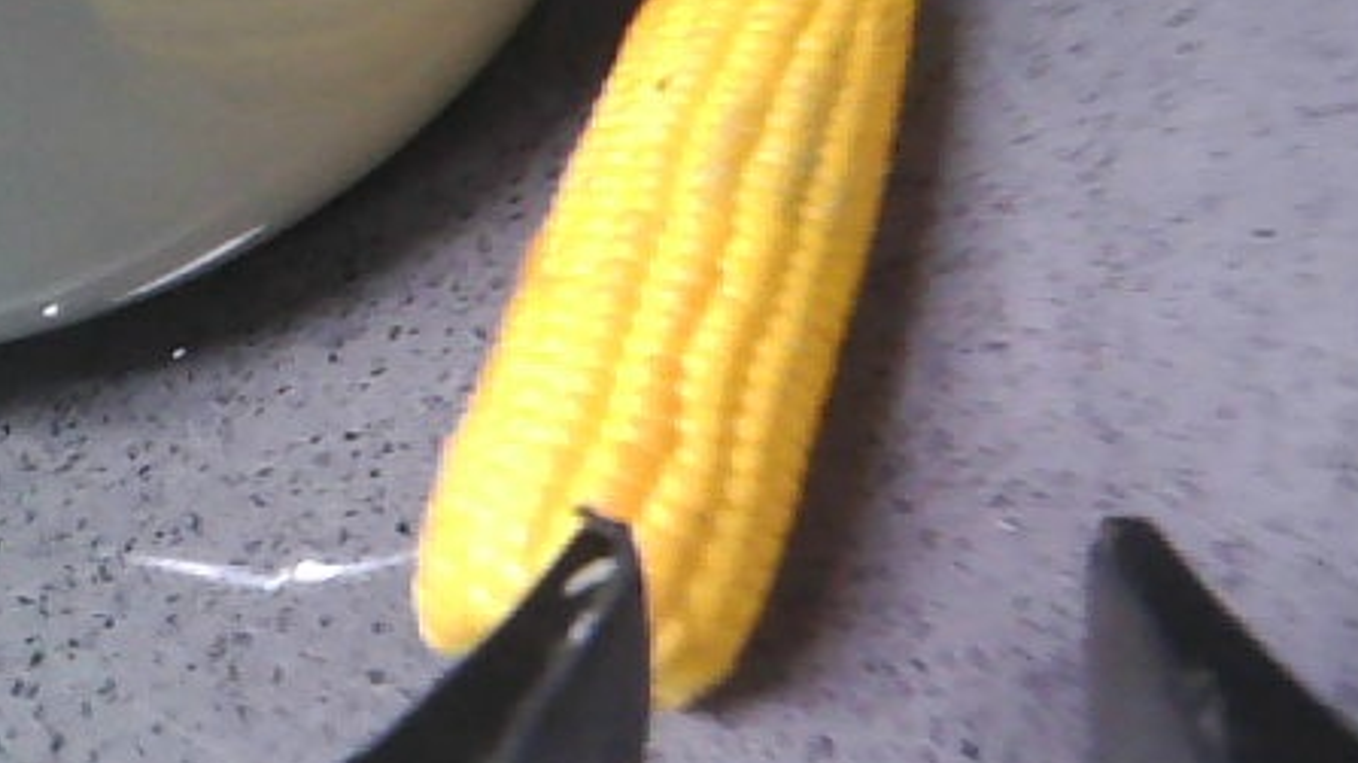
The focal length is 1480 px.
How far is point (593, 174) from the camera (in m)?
0.213
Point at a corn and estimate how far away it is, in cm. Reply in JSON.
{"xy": [657, 372], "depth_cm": 19.6}
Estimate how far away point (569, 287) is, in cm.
20.3
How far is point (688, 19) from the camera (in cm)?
22.4
